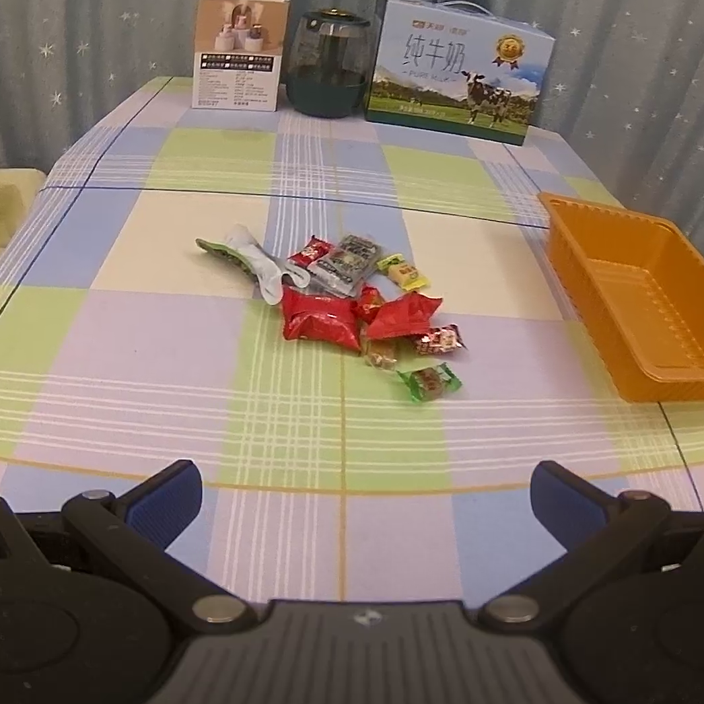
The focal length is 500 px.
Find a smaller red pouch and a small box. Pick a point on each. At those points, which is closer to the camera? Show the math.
Smaller red pouch: at (311, 316), depth ≈ 37.2 cm
Small box: at (239, 31), depth ≈ 61.2 cm
Depths: 37.2 < 61.2
Closer: smaller red pouch
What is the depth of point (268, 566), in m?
0.26
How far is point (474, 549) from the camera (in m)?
0.29
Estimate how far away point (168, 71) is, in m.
0.84
